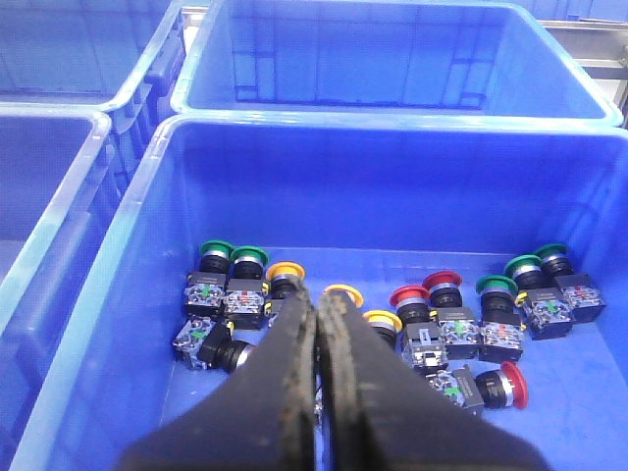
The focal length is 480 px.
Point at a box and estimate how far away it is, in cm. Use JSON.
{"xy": [481, 63], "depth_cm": 71.4}
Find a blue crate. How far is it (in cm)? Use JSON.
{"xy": [380, 205], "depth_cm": 48.3}
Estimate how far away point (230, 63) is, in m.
0.680
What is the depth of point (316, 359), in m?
0.113
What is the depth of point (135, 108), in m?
0.481
